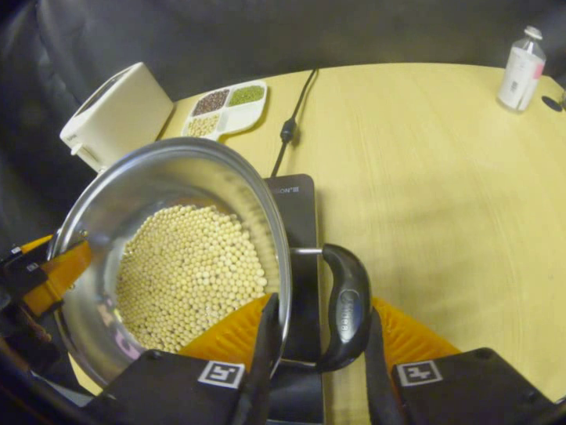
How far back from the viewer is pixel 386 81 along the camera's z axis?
0.365 m

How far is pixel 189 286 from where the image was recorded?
220mm

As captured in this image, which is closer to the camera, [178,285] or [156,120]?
[178,285]

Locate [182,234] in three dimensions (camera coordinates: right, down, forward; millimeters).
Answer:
(-107, 26, 249)

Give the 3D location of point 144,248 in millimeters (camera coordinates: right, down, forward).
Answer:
(-160, 48, 253)

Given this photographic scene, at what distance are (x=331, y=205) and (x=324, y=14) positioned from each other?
1.280 feet

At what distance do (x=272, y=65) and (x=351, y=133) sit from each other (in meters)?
0.282

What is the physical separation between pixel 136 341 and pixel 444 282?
1.054 ft

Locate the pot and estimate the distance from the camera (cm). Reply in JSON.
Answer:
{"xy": [183, 256], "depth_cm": 24.0}

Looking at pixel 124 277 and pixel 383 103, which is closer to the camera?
pixel 124 277

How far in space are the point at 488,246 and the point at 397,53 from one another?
1.449ft

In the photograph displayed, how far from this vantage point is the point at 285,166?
1.028ft

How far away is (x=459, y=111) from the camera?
0.288m

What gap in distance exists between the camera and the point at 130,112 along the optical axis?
0.390m

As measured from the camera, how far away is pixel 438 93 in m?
0.319

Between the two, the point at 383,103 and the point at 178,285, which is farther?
the point at 383,103

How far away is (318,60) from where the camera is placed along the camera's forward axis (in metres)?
0.417

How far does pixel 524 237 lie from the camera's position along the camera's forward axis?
0.184 metres

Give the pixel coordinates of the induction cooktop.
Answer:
(294,220)
